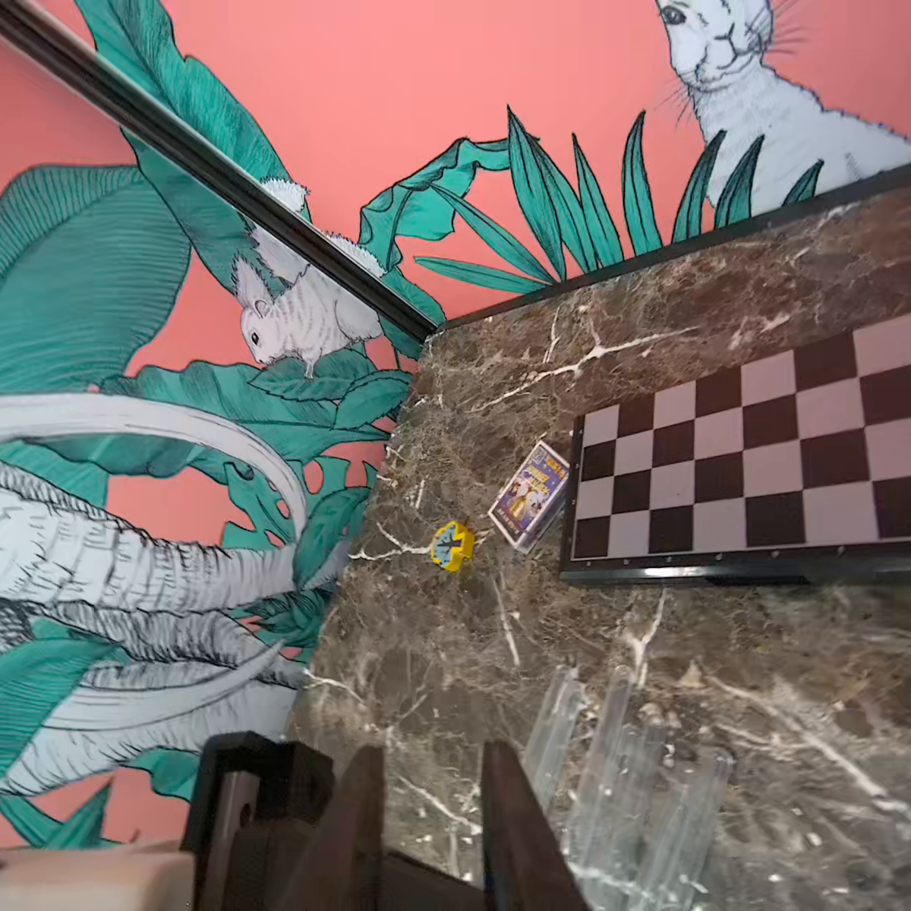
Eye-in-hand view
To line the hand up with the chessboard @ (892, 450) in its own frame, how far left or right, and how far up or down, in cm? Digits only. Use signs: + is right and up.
[25.3, -2.9]
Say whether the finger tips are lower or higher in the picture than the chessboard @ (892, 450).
lower
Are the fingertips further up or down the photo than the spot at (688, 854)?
up
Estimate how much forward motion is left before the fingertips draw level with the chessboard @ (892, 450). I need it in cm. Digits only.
19.4
